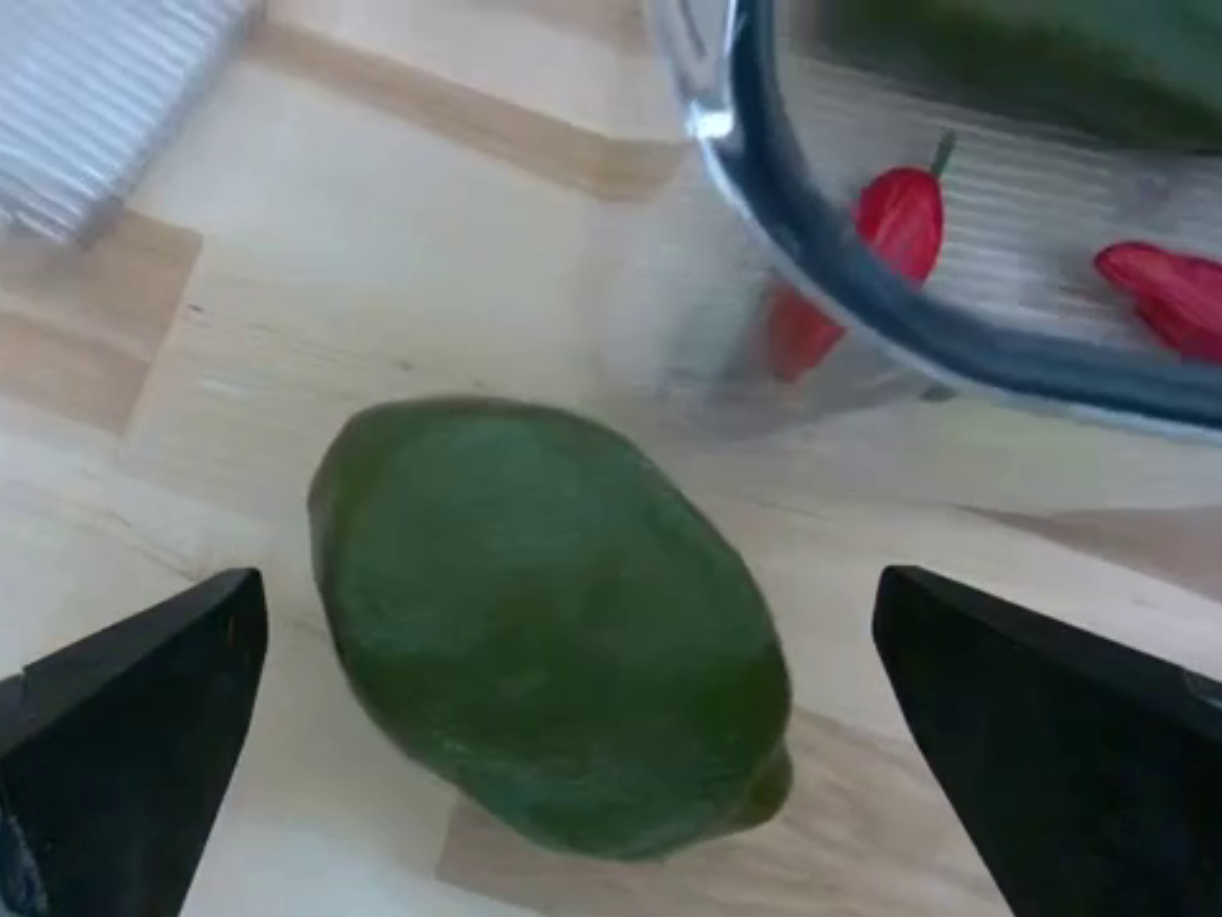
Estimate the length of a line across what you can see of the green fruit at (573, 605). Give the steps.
Actual size ~ 4.7 cm
Edge pixels: (420, 759), (683, 496)
Size in pixels = sqrt((683 - 420)**2 + (759 - 496)**2) = 372 px
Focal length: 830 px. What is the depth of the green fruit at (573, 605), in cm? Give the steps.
Distance from the camera = focal length * actual size / size in pixels = 830 * 4.7 / 372 = 10.5 cm
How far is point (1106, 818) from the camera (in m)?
0.072
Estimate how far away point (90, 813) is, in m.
0.070
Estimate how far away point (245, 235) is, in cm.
14.8
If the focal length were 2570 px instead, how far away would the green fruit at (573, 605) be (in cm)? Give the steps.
Distance from the camera = focal length * actual size / size in pixels = 2570 * 4.7 / 372 = 32.5 cm
